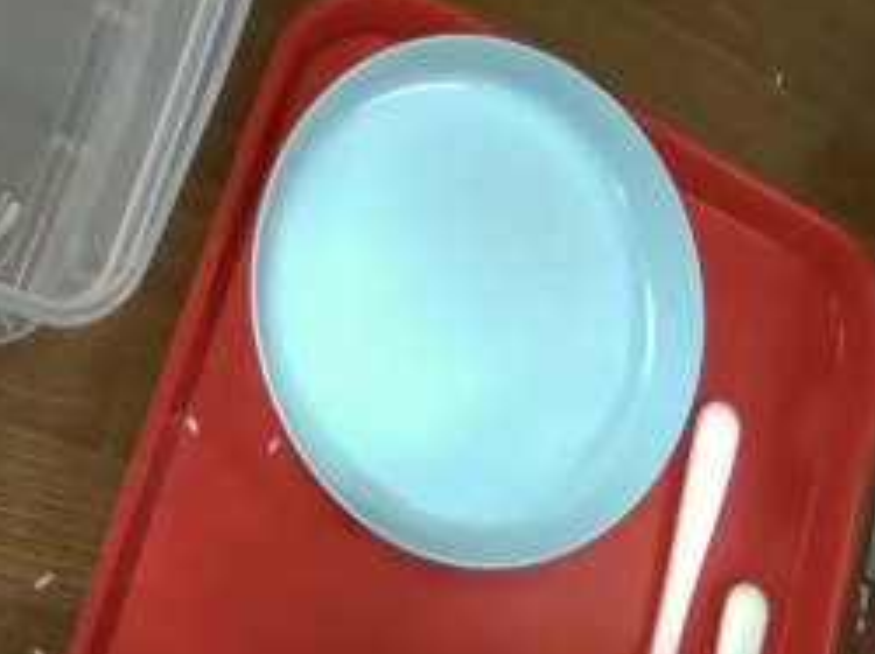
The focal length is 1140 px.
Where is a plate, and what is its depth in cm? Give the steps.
Pixel: (474, 243)
Opposite edges: (477, 40), (477, 564)
Apparent size = 564 - 40 = 524 px
Actual size ≈ 18.3 cm
Distance from the camera = focal length · actual size / apparent size = 1140 · 18.3 / 524 = 39.8 cm
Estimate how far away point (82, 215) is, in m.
0.34
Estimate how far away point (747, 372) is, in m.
0.46
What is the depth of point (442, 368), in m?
0.40
